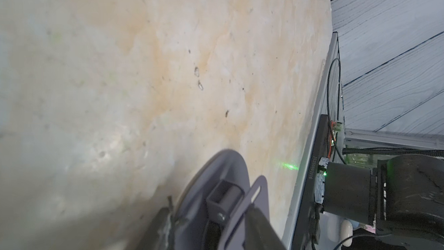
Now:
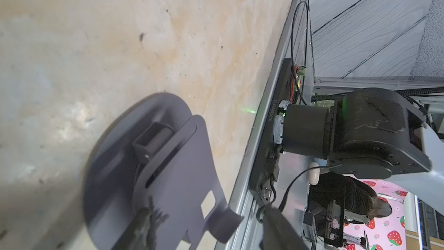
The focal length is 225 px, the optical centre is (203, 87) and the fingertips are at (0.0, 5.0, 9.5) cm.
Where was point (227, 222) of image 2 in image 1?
out of view
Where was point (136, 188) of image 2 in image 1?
out of view
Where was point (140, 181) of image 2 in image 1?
[221, 243]
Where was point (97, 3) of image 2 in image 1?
[204, 92]
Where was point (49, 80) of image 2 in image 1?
[173, 158]
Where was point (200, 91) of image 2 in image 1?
[260, 154]
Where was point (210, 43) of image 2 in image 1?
[268, 110]
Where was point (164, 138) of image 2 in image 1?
[235, 197]
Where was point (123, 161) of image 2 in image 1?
[196, 216]
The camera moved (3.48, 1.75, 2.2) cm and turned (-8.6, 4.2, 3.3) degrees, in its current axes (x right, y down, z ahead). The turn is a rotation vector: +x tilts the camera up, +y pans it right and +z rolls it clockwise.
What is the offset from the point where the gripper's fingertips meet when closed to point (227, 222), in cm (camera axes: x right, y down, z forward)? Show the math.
Match in image 1: out of view, so can't triangulate
Depth by eye ≈ 14.0 cm
Right of the camera ≈ 1.5 cm
Down from the camera ≈ 7.8 cm
From the fingertips = (right, down, depth) - fingertips = (1.5, 7.8, 14.0) - (0.0, 5.0, 9.5) = (1.5, 2.8, 4.5) cm
Between the fingers? no
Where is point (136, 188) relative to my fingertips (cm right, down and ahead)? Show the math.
Match in image 1: out of view, so can't triangulate
Depth by eye ≈ 9.3 cm
Right of the camera ≈ -2.8 cm
Down from the camera ≈ 3.9 cm
From the fingertips = (right, down, depth) - fingertips = (-2.8, 3.9, 9.3) - (0.0, 5.0, 9.5) = (-2.8, -1.1, -0.2) cm
Between the fingers? maybe
